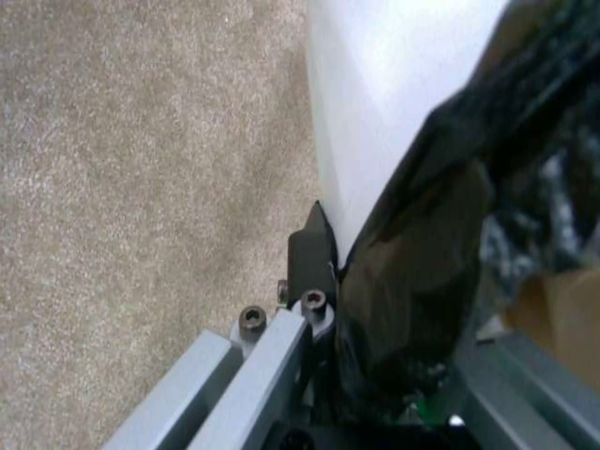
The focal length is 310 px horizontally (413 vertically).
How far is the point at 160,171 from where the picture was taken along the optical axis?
0.32m

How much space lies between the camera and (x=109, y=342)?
0.945 feet

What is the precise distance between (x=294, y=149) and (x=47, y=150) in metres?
0.27

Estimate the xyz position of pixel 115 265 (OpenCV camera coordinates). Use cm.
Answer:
(-17.7, 3.0, 29.1)

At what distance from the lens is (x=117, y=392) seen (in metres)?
0.29

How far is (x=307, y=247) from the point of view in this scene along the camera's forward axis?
12.5 cm

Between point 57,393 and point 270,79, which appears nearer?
point 57,393

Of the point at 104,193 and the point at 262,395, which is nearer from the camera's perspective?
the point at 262,395

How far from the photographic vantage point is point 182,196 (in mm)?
334

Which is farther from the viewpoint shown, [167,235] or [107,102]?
[167,235]

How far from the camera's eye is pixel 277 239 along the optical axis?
423 mm

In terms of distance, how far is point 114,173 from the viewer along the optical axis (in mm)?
289

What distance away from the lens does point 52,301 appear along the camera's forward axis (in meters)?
0.26

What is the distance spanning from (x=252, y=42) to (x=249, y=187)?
138mm

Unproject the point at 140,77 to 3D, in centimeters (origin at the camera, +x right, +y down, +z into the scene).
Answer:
(-15.9, -10.9, 30.2)

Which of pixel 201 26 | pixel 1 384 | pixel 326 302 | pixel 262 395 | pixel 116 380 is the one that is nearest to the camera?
pixel 262 395

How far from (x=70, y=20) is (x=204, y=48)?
4.87 inches

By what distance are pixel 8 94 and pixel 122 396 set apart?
218 mm

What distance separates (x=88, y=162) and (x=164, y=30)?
0.13 m

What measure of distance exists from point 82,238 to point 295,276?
251 millimetres

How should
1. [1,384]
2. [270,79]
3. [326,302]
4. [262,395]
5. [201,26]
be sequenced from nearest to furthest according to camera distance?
1. [262,395]
2. [326,302]
3. [1,384]
4. [201,26]
5. [270,79]

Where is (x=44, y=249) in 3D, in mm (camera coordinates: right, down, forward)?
(-216, 16, 254)

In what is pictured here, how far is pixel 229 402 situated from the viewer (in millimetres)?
66
